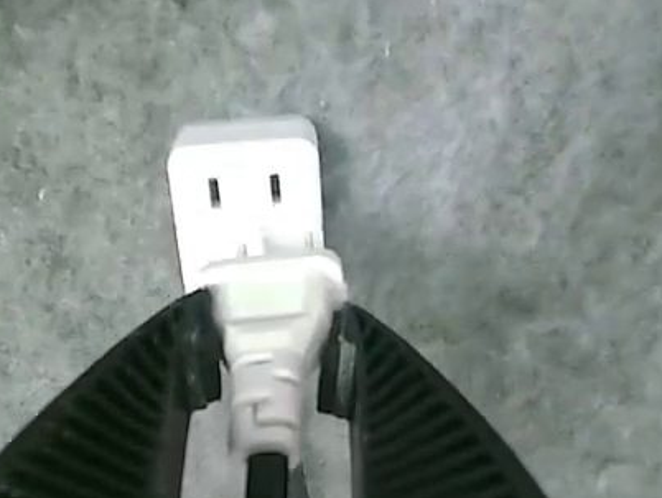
### If I'm looking through this camera, how far away is the white two-prong plug at pixel 265,297?
[A] 27 cm
[B] 12 cm
[B]

### Work out how far the white rectangular outlet block at pixel 244,185 is from the camera's viewpoint.
[A] 8 cm
[B] 4 cm
[C] 14 cm
[C]

### Work out how far the spot at 491,114 is from the camera's viewpoint.
[A] 16 cm
[B] 7 cm
[A]

### Does the spot at 261,23 fall at a range of less than 20 cm from the camera?
[A] No
[B] Yes
[B]

### How far away does the spot at 63,409 sit from the point where this was shot?
[A] 14 cm
[B] 6 cm
[C] 10 cm
[C]

### Please compare the spot at 124,17 and the spot at 153,282 and say which is nearer to the camera.
[A] the spot at 153,282
[B] the spot at 124,17
[B]

### Where along the depth axis is the spot at 452,190, counting from the camera?
[A] 17 cm
[B] 67 cm
[C] 34 cm
[A]

### Estimate depth: the spot at 463,79.
[A] 10 cm
[B] 16 cm
[B]

